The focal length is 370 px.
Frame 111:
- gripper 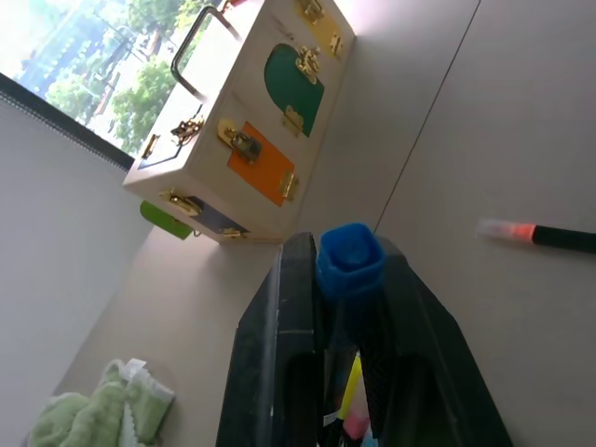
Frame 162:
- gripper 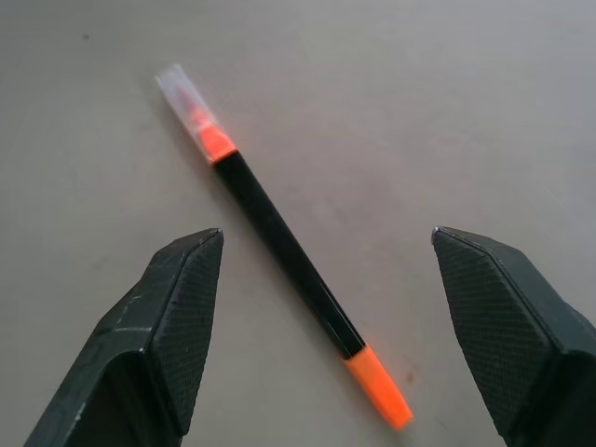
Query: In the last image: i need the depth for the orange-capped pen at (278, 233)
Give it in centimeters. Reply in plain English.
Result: The orange-capped pen at (278, 233) sits about 13.5 cm away.
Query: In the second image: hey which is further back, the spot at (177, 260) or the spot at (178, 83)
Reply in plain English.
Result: The spot at (178, 83) is farther.
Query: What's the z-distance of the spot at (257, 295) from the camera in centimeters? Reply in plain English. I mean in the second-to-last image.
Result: 7.0 cm from the camera.
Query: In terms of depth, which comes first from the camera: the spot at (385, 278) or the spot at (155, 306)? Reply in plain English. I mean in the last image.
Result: That's the spot at (155, 306).
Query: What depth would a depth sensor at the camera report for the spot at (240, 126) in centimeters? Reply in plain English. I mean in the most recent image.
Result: 13.9 cm or so.
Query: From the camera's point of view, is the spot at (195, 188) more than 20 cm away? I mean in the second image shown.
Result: no
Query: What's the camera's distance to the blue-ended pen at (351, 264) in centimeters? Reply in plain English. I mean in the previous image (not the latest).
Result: Around 6.8 cm.
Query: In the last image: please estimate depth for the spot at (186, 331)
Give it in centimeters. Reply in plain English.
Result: That's 7.2 cm.
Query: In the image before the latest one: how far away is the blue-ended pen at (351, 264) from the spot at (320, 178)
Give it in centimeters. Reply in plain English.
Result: Around 31.1 cm, point to point.
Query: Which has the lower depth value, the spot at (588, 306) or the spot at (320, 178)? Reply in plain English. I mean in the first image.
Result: Closer: the spot at (588, 306)
